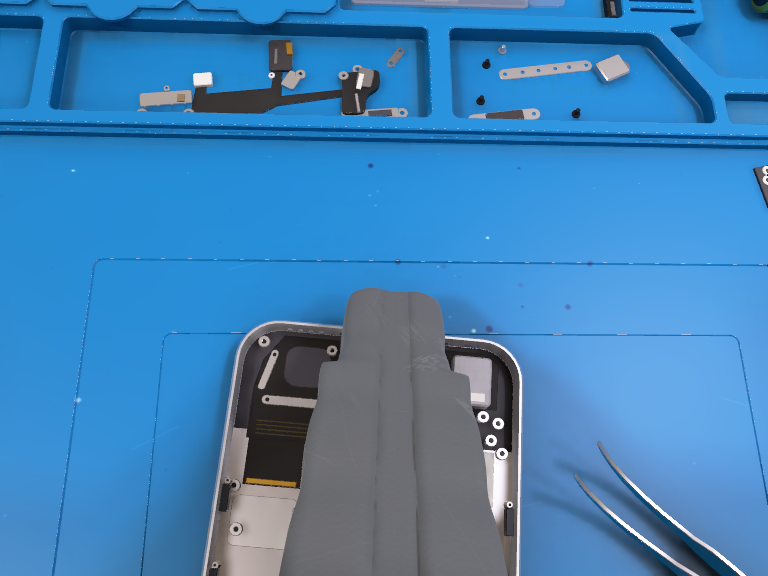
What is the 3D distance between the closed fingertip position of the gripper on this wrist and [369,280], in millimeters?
18

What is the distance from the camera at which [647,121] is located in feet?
0.66

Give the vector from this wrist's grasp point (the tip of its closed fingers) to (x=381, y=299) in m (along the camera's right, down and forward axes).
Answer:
(-0.002, -0.006, -0.011)

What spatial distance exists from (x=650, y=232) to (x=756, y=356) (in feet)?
0.14

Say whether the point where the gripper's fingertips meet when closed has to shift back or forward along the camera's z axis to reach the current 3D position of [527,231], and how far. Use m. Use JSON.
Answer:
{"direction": "forward", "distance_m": 0.020}

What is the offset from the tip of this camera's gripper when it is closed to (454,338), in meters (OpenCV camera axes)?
(0.015, 0.004, 0.003)

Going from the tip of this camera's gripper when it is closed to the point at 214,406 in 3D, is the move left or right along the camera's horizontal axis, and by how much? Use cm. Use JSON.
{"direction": "left", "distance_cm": 4.3}

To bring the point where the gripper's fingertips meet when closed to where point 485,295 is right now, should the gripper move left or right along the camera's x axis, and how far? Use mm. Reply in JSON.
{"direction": "right", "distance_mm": 24}

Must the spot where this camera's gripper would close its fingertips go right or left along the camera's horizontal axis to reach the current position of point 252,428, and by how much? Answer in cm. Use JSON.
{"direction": "left", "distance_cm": 3.3}

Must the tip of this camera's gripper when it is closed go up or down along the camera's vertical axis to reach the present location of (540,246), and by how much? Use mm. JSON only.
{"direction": "up", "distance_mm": 19}

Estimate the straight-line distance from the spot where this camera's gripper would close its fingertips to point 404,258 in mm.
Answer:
23

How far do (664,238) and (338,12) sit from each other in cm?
11.1

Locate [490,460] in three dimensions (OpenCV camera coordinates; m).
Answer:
(0.025, 0.041, 0.167)

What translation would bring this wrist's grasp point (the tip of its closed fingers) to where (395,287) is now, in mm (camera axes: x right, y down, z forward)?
(1, -8, 13)

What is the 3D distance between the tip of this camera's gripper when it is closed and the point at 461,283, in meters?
0.03

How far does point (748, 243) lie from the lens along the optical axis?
0.19 m

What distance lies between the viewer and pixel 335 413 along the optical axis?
0.371 ft

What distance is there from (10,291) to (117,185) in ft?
0.12

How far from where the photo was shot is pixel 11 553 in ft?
0.51

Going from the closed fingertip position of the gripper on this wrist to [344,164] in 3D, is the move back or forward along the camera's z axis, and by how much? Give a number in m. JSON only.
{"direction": "forward", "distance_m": 0.024}
